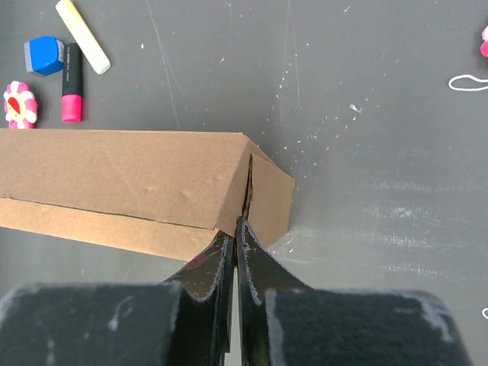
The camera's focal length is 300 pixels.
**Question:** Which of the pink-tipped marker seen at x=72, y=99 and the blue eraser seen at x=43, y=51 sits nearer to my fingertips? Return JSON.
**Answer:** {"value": "pink-tipped marker"}

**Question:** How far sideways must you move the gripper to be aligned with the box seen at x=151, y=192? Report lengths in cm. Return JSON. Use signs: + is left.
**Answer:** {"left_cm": 4.3}

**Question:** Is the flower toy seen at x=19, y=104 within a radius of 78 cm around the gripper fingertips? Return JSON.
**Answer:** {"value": true}

